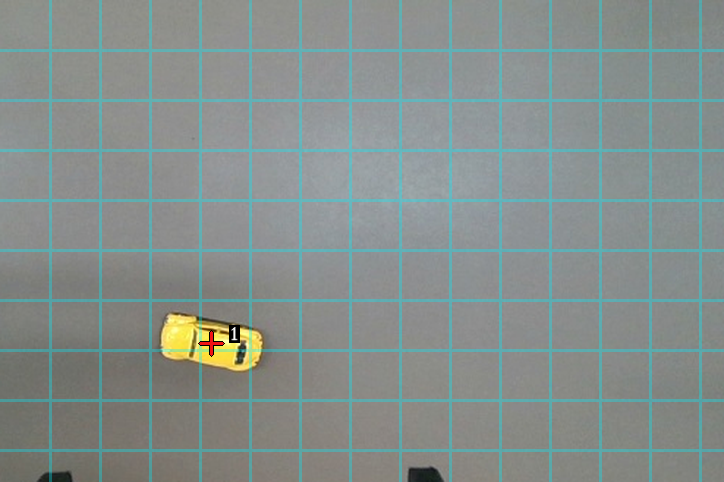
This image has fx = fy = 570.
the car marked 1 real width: 0.04 meters
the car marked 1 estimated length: 0.11 meters
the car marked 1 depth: 0.58 meters
